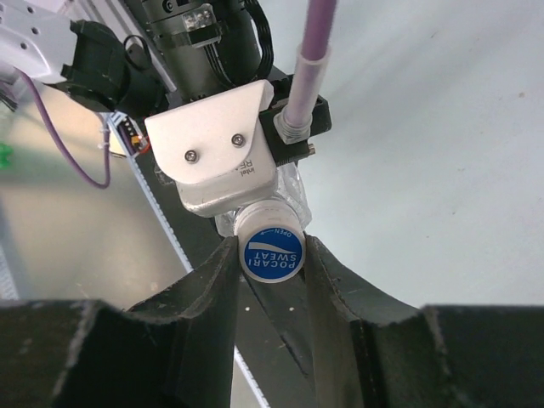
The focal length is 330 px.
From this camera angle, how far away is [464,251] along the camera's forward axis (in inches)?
12.39

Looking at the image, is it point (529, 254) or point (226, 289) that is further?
point (529, 254)

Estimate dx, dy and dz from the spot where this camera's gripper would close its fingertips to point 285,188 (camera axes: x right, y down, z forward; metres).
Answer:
(0.006, -0.026, 0.017)

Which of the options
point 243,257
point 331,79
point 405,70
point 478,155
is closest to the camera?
point 243,257

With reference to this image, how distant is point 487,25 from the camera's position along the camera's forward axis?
0.32 metres

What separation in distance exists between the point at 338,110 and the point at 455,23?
5.58 inches

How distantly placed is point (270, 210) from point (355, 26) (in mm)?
327

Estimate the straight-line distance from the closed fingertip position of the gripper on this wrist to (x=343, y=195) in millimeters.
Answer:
233

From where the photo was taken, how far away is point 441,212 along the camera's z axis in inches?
12.82

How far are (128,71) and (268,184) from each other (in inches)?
14.85

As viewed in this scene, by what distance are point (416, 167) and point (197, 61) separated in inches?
9.74

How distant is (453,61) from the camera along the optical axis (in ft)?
1.09

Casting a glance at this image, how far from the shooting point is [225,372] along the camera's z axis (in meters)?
0.09

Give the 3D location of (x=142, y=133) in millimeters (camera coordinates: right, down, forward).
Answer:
(-197, -107, 490)

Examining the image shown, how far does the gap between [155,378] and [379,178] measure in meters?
0.34

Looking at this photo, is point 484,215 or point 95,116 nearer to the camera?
point 484,215

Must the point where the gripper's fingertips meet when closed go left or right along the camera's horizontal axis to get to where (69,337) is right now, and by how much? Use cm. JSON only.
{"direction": "left", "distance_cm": 1.9}

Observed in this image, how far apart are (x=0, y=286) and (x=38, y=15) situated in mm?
527

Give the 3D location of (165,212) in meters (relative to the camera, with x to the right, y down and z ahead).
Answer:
(-0.154, 0.010, 0.464)

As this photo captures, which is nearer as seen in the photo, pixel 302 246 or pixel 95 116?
pixel 302 246

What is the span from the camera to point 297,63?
0.10 meters

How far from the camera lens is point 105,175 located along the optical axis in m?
0.50

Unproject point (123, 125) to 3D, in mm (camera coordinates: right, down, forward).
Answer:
(-237, -126, 515)

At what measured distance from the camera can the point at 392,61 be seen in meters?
0.36

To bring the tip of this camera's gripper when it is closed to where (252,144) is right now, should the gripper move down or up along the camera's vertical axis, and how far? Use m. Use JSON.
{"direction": "up", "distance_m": 0.041}

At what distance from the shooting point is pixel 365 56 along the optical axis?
1.212 ft

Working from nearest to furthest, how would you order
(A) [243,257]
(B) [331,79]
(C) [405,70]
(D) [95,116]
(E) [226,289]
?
1. (E) [226,289]
2. (A) [243,257]
3. (C) [405,70]
4. (B) [331,79]
5. (D) [95,116]
